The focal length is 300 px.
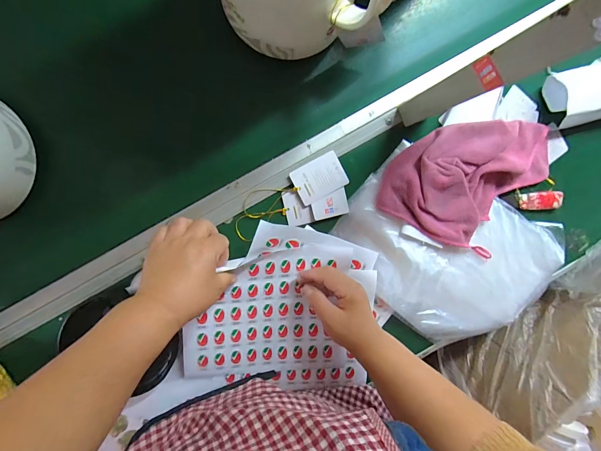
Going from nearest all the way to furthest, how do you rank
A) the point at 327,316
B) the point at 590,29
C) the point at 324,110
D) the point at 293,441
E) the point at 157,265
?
the point at 590,29
the point at 293,441
the point at 157,265
the point at 327,316
the point at 324,110

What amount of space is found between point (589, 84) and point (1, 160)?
75.6cm

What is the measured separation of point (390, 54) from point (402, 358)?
0.40 metres

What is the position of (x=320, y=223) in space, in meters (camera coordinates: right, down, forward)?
(0.028, -0.002, 0.424)

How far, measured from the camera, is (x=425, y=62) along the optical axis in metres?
0.41

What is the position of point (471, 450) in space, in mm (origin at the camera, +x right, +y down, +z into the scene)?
(170, 224, 304)

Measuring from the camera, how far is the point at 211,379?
434 mm

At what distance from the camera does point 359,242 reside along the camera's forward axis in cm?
43.3

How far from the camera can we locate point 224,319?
16.25 inches

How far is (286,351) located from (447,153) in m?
0.36

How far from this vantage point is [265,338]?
1.429 feet

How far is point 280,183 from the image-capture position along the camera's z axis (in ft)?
1.34

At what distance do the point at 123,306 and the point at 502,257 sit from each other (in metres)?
0.50

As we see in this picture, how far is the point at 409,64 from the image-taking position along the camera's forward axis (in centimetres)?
41.5

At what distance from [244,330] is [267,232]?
15.1 centimetres

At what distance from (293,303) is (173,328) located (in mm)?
187

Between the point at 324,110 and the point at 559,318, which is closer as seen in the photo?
the point at 324,110

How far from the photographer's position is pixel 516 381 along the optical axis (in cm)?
47.3

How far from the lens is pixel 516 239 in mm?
452

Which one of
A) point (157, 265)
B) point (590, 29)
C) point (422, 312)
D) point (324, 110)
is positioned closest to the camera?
point (590, 29)

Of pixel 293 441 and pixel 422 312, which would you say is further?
pixel 422 312

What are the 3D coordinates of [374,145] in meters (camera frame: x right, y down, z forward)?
(0.103, -0.111, 0.424)
